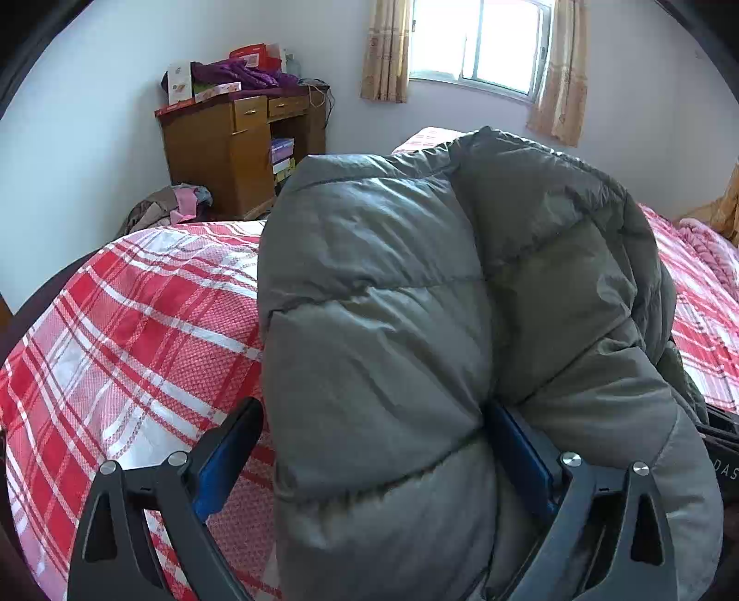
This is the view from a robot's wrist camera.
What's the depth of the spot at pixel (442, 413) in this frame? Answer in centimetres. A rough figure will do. 9 centimetres
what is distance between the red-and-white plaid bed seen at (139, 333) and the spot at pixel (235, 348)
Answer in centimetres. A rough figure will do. 9 centimetres
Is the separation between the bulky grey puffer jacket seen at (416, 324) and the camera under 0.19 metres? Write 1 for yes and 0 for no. 1
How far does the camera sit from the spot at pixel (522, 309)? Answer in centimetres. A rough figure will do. 10 centimetres
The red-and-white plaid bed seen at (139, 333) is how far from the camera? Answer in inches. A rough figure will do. 6 inches
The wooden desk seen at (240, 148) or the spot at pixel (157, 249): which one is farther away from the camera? the wooden desk seen at (240, 148)
